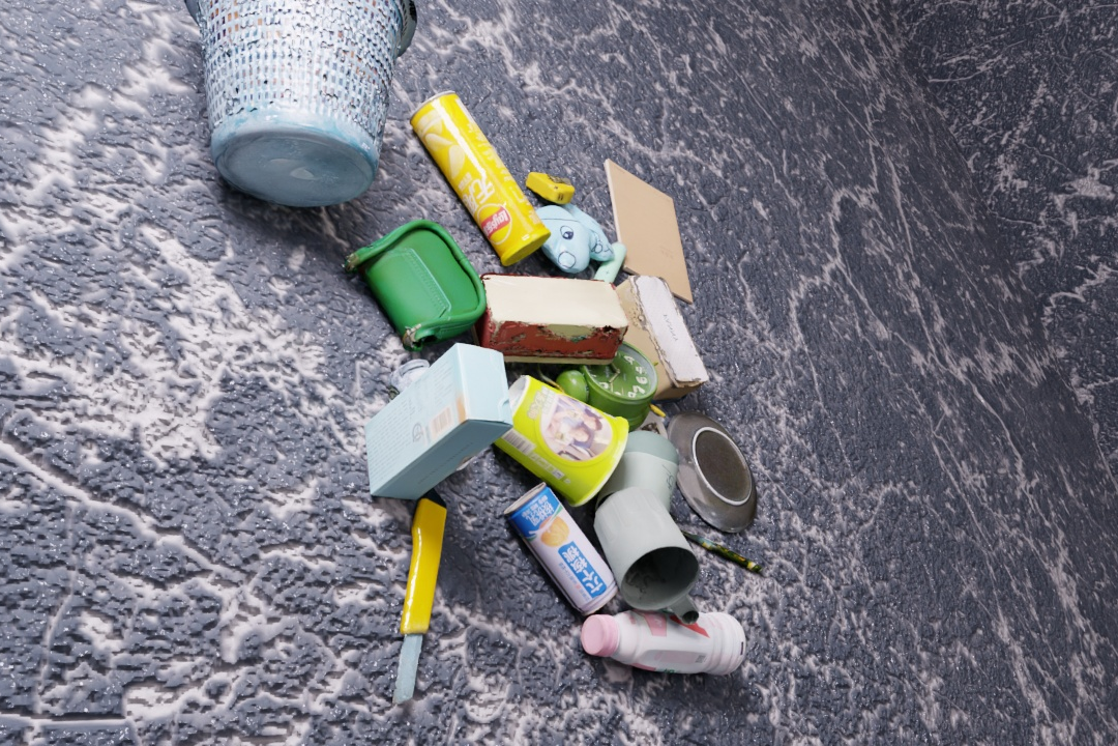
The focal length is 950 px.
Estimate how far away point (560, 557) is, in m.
0.95
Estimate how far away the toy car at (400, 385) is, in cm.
95.3
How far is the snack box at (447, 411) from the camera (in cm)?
85.4
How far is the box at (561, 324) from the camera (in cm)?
107.4
